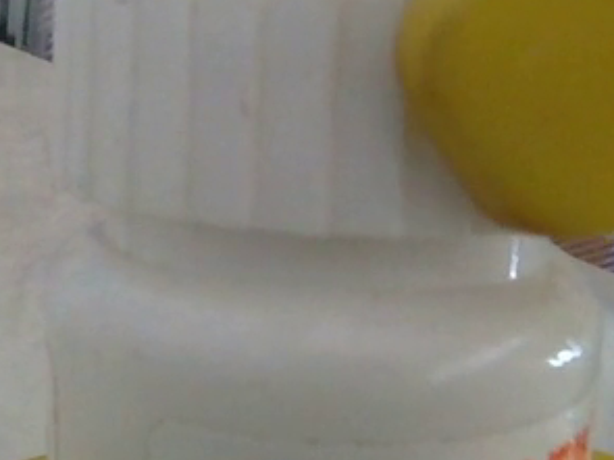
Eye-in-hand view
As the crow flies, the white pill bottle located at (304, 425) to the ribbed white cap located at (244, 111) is 19 millimeters.
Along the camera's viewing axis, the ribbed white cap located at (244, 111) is 48 millimeters out.
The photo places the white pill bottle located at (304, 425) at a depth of 50 millimeters.
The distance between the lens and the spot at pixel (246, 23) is 46 millimeters.
